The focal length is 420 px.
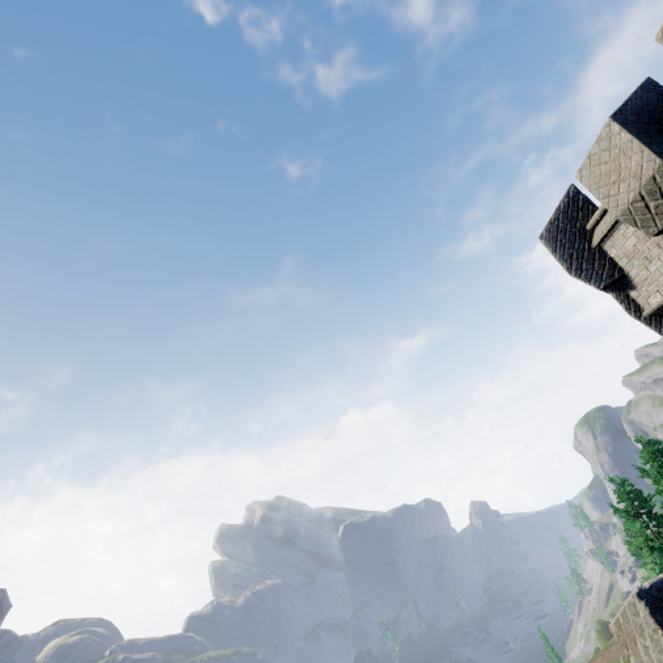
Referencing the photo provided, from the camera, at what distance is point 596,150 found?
7.56m

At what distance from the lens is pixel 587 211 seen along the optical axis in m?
9.24

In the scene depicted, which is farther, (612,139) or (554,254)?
(554,254)

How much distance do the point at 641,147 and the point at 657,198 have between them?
34.9 inches

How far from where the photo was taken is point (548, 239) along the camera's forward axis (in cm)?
978

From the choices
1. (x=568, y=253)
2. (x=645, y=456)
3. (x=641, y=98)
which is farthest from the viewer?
(x=645, y=456)

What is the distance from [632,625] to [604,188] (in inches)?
266

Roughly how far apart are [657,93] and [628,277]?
334 cm

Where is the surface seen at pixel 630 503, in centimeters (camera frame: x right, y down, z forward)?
(2535, 1442, 3707)

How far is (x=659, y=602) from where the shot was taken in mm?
4240

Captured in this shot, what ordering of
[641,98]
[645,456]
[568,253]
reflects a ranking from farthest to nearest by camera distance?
[645,456]
[568,253]
[641,98]

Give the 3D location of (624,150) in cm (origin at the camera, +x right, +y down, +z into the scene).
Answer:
(487, -305, 708)

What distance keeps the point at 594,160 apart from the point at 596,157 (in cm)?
8

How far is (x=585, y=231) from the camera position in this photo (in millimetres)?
9272

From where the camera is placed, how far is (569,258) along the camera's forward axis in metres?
9.47

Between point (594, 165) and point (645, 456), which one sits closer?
point (594, 165)

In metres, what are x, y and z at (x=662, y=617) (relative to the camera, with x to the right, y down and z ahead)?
(3.13, 2.69, 4.19)

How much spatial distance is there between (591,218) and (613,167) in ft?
6.47

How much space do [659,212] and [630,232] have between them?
1115 millimetres

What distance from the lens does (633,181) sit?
717 cm

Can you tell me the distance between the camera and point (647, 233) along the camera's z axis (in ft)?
24.8

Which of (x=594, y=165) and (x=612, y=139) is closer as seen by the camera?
(x=612, y=139)

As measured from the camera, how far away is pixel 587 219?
30.3 feet
